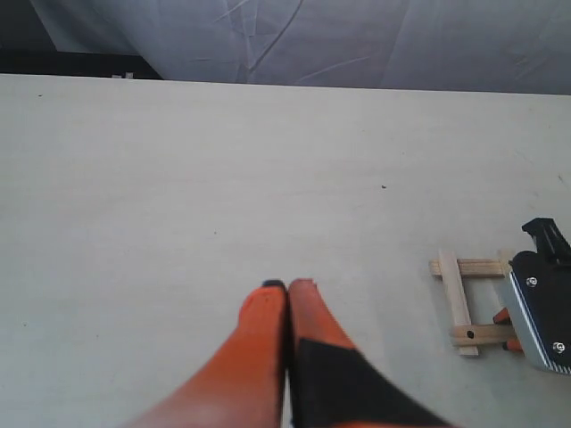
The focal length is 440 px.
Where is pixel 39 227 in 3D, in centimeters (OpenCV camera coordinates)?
(-25.8, 3.5, 46.7)

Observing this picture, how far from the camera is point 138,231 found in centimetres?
48.0

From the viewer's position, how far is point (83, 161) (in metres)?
0.53

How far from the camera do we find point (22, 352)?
1.282 ft

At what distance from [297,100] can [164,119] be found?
19.5cm

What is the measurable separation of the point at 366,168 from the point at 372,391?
52.9 cm

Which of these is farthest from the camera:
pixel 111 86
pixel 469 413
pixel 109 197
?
pixel 111 86

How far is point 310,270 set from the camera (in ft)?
1.57

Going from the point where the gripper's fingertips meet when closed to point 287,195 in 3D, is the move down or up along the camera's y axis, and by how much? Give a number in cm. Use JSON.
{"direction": "up", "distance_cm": 3.0}

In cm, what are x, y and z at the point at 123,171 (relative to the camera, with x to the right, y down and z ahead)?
(-19.2, -2.7, 52.7)

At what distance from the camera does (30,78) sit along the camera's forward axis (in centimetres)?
60.2

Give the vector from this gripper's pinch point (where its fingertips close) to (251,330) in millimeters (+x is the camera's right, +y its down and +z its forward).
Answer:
(-8, -5, -31)

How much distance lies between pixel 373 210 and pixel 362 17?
0.37m

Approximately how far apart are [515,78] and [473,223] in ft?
1.49

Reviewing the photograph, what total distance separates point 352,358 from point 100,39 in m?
0.95

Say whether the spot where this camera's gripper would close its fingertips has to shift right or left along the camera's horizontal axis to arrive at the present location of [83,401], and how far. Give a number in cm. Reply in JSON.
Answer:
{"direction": "left", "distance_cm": 17.1}

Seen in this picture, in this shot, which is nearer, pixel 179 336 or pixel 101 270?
pixel 179 336

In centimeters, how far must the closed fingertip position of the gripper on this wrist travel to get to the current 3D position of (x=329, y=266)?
37.2

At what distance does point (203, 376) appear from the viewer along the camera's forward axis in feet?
0.24

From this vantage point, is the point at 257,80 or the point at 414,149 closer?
the point at 414,149

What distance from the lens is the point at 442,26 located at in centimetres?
75.4

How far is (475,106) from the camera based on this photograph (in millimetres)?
702

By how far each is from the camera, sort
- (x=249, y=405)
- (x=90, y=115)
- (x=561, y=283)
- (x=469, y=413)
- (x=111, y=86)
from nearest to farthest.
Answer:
(x=249, y=405) < (x=561, y=283) < (x=469, y=413) < (x=90, y=115) < (x=111, y=86)

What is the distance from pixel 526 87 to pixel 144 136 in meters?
0.74

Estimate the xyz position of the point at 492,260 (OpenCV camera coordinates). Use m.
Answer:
(0.242, 0.077, 0.516)

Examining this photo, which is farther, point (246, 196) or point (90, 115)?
point (90, 115)

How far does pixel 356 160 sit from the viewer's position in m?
0.59
